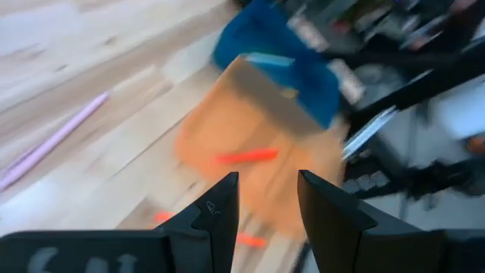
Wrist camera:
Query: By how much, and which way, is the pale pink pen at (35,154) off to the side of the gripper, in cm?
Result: 22.5 cm left.
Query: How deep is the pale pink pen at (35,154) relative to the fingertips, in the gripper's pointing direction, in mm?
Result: 132 mm.
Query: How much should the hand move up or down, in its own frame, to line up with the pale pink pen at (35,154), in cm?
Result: 4.5 cm down.
